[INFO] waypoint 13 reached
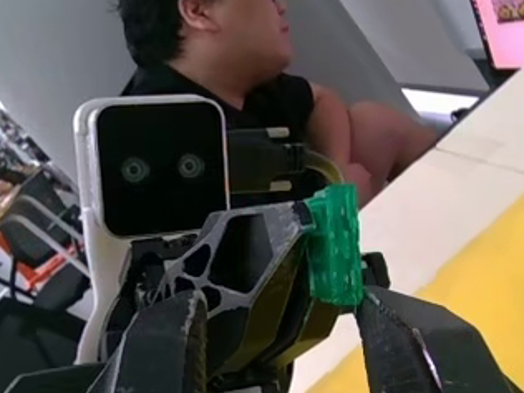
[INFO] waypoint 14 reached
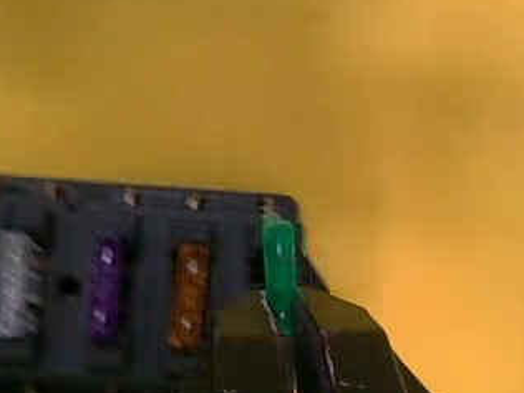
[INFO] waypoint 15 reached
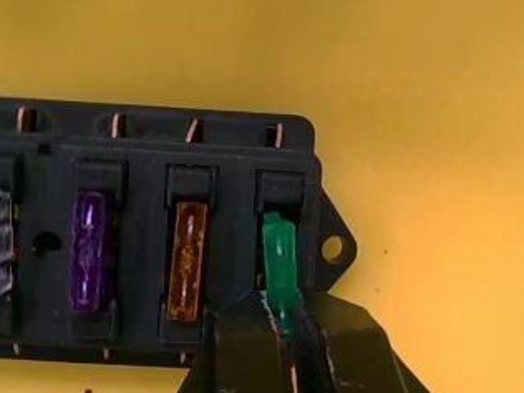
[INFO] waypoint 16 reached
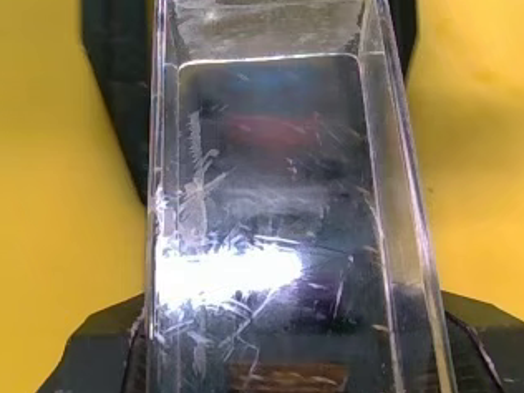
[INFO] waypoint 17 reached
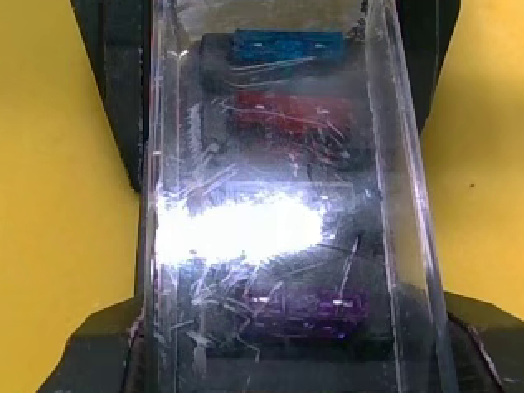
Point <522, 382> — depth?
0.072 m.

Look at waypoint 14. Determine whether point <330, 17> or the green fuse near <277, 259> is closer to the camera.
The green fuse near <277, 259>.

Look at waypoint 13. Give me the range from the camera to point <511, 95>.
0.690 m.

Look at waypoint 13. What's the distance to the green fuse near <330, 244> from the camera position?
0.101 m.

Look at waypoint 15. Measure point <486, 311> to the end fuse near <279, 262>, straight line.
0.061 m.

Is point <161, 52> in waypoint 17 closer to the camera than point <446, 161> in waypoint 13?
Yes.

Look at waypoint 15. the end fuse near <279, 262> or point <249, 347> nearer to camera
Point <249, 347>.

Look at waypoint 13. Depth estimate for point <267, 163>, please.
0.227 m.

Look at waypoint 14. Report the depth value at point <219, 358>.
0.073 m.

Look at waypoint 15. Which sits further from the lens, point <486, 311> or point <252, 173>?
Point <486, 311>.

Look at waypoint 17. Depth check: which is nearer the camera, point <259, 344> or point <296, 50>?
Point <259, 344>.

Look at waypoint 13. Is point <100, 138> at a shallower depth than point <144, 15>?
Yes.

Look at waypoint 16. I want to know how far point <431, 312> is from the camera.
0.088 m.

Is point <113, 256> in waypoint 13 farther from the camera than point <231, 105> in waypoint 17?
Yes.

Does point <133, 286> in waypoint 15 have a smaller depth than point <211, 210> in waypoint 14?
Yes.

